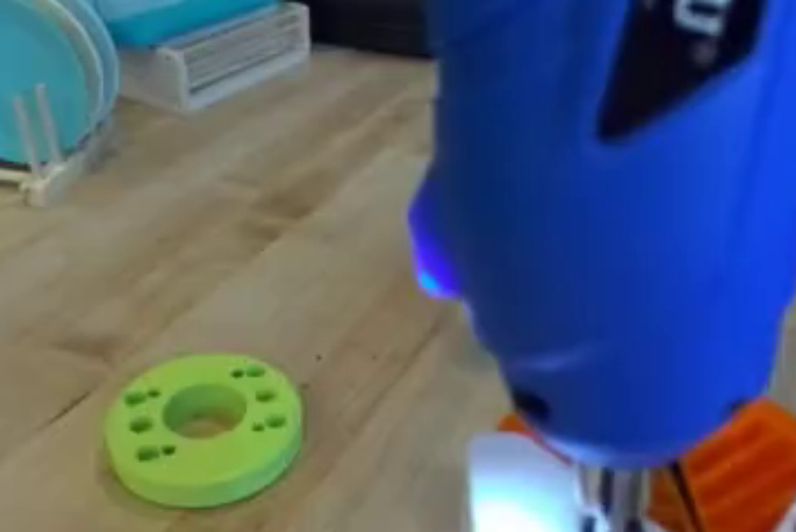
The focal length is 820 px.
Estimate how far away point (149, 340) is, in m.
0.46
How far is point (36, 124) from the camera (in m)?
0.59
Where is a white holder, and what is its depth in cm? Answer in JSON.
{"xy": [52, 169], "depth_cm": 58.7}
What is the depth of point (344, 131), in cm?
70.3
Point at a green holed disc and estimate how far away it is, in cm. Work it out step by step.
Location: (207, 414)
Edges: (106, 430), (301, 430)
Size in pixels = 301 − 106 = 195 px
Real size ≈ 8.9 cm
Distance from the camera = focal length × real size / size in pixels = 820 × 8.9 / 195 = 37.4 cm
